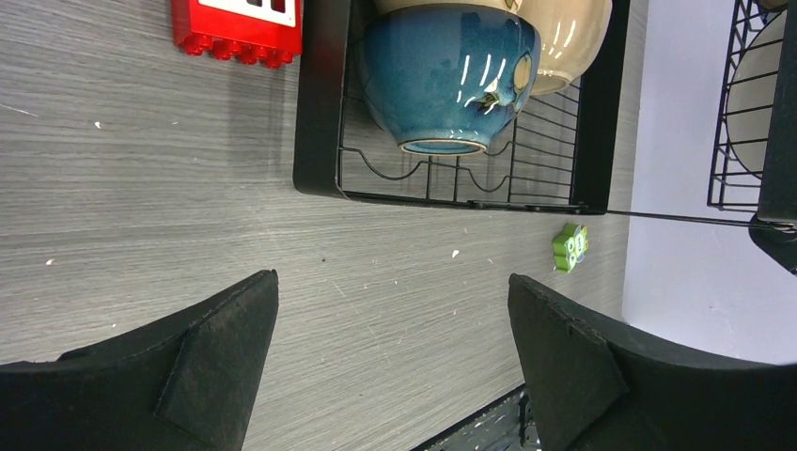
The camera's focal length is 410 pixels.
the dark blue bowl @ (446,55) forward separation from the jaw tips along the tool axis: 13.1 centimetres
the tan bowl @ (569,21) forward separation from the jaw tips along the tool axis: 24.3 centimetres
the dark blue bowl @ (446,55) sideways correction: 2.9 centimetres to the right
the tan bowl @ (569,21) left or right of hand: right
